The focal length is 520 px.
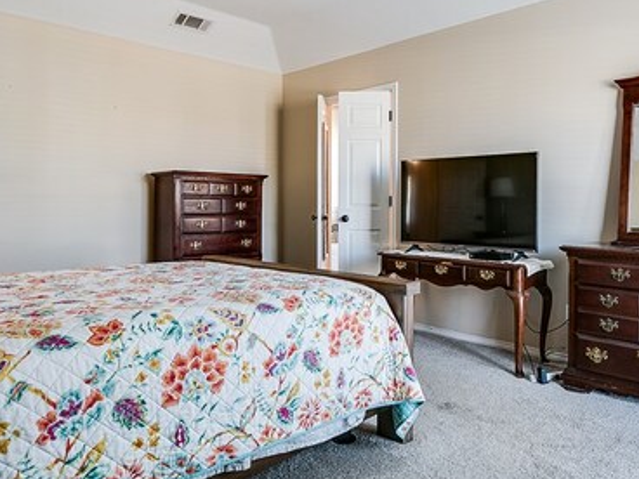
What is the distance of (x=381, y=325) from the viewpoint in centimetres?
224

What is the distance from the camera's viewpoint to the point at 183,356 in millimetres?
1681

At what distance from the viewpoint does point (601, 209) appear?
3.25 meters

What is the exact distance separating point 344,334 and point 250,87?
3971mm

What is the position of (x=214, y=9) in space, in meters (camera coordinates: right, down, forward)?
(-0.93, -2.09, 4.66)

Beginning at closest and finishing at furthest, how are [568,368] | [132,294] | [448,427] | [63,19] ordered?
[132,294] → [448,427] → [568,368] → [63,19]

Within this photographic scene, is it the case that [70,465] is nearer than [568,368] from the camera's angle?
Yes

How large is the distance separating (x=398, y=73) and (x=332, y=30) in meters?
0.78

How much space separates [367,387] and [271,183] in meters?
3.84

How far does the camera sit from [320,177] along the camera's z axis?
4894mm

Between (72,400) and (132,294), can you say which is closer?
(72,400)

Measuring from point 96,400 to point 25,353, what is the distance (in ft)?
0.71

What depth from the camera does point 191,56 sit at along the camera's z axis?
4.99m

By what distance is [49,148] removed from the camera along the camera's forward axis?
4.28 m

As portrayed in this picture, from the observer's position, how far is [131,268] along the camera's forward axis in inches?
113

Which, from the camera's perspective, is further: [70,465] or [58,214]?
[58,214]

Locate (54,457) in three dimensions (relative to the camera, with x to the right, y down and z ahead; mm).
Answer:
(-651, 538, 1423)

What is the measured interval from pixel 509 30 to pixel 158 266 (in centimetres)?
294

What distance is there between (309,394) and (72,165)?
3.33 metres

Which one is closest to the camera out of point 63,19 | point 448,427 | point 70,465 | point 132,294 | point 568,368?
point 70,465

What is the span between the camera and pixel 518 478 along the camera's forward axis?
2.08m

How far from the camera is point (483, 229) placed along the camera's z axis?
12.0ft

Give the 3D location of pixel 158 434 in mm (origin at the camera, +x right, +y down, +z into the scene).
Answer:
(-453, 558, 1607)
